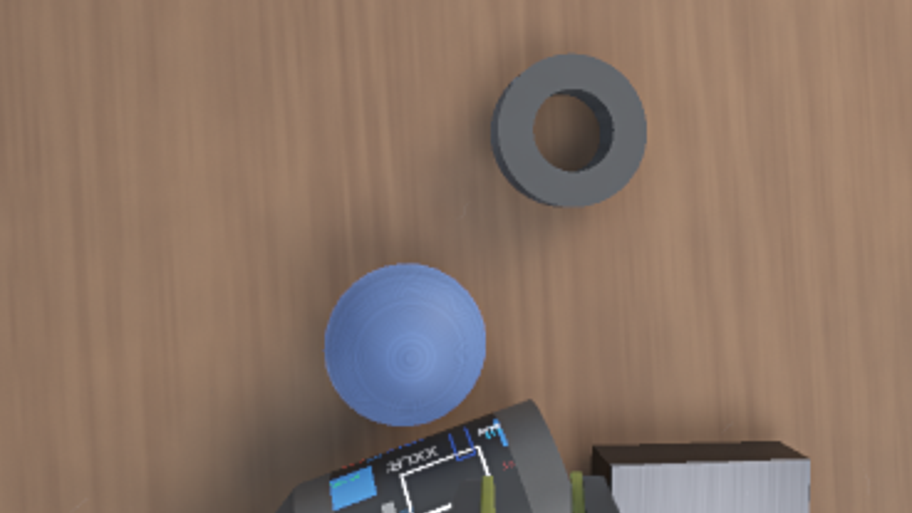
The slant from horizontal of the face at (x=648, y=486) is 0 deg.
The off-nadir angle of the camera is 7 deg.
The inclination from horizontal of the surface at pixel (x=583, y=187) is 0 deg.
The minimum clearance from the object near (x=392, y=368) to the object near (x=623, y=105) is 4.4 centimeters.
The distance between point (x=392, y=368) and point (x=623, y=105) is 13.3 centimeters.
